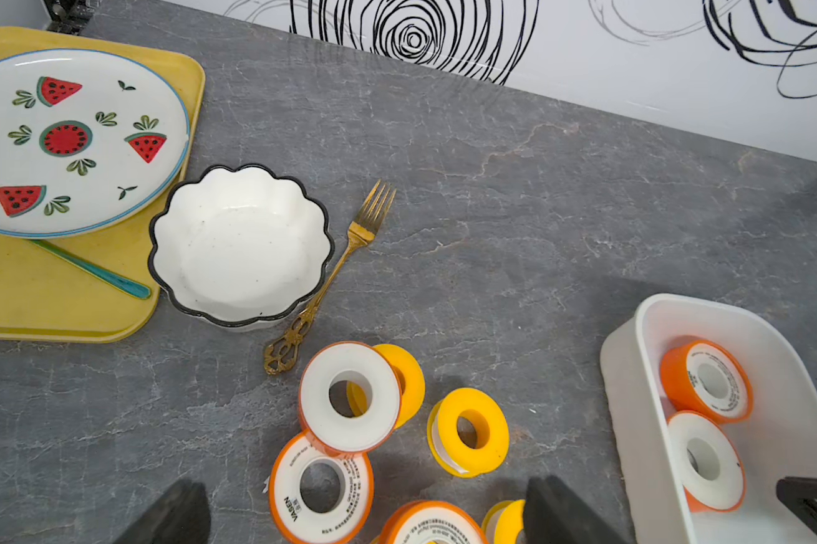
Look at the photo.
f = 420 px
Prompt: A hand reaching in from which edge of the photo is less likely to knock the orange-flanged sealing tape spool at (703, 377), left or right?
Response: left

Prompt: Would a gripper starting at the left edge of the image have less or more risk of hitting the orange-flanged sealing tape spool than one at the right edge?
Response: less

